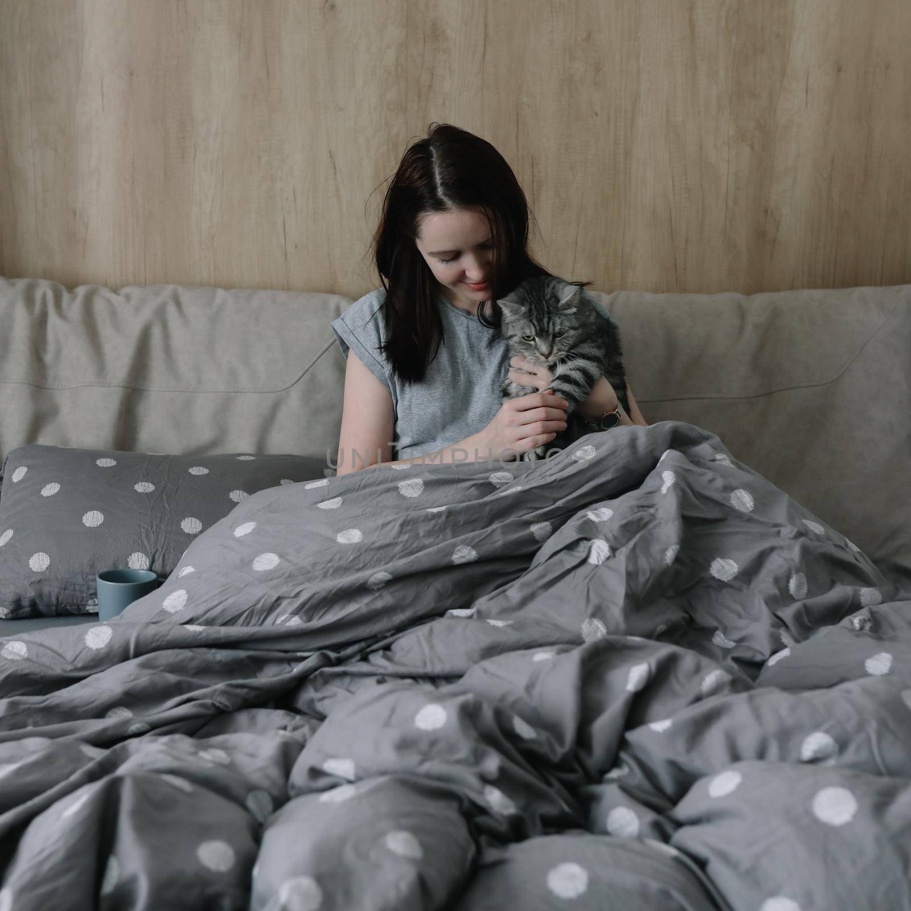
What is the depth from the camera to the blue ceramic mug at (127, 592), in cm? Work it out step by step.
Opposite edges: (98, 619), (159, 578)
Actual size across the view ≈ 10.9 cm
Apparent size = √((159 − 98)² + (619 − 578)²) = 73 px
Focal length ≈ 890 px
Depth = focal length × actual size / apparent size = 890 × 10.9 / 73 = 132.9 cm
